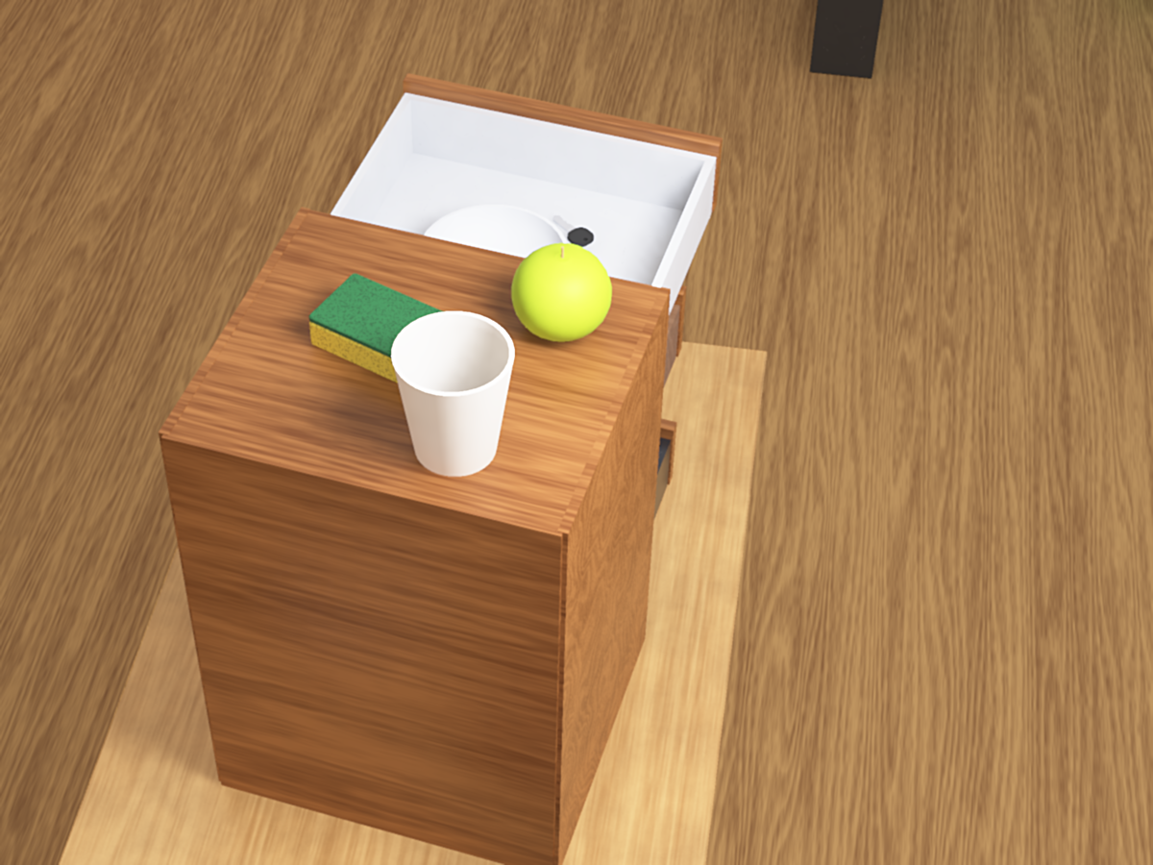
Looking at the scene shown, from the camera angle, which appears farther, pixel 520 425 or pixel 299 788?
pixel 299 788

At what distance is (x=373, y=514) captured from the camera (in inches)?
61.88

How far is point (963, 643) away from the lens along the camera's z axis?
3016mm

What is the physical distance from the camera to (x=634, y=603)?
192.2 centimetres

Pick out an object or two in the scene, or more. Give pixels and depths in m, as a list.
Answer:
- sponge [365, 323]: 1.633 m

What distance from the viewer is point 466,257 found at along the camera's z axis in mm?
1738

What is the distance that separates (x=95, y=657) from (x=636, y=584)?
1301 millimetres

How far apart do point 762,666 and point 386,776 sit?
4.065ft

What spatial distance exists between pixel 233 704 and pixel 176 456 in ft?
1.009

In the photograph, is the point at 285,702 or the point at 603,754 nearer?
the point at 285,702

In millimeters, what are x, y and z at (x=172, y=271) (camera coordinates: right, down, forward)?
(-688, -274, 3543)

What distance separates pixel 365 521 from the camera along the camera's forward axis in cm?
158.0

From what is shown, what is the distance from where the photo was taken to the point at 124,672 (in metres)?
2.946

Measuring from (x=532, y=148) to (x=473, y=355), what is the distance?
1.372ft

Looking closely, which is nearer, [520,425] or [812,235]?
[520,425]

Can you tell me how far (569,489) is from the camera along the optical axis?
155.6cm

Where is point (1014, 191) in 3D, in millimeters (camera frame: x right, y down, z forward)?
(787, -433, 3744)

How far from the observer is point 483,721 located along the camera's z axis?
1.716 metres
